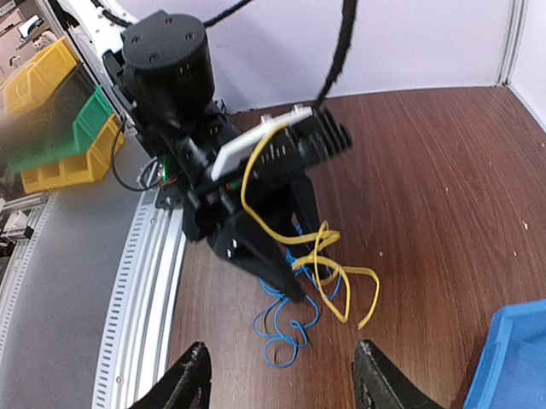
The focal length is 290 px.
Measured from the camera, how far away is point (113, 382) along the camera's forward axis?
0.319m

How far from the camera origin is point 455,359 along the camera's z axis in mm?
256

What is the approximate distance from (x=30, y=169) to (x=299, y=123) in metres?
0.841

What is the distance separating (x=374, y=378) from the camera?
0.231 ft

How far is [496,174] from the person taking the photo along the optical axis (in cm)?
38.0

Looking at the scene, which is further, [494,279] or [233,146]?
[494,279]

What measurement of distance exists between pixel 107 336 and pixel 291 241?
0.362 meters

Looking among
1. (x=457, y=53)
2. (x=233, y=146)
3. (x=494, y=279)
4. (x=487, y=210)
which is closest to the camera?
(x=233, y=146)

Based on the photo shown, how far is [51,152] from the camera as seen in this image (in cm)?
53.7

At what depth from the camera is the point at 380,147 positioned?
1.535ft

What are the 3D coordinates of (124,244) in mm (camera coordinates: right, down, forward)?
(-271, 75, 465)

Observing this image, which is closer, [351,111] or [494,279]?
[494,279]

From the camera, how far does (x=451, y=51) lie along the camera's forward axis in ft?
1.683

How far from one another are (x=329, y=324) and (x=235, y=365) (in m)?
0.126

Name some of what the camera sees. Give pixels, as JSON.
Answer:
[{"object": "yellow cable", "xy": [318, 258]}, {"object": "blue cables", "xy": [290, 339]}]

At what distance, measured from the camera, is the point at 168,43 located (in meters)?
0.153

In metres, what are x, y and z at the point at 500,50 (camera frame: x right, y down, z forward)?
(0.536, -0.365, 0.482)

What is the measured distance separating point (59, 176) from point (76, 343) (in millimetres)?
435
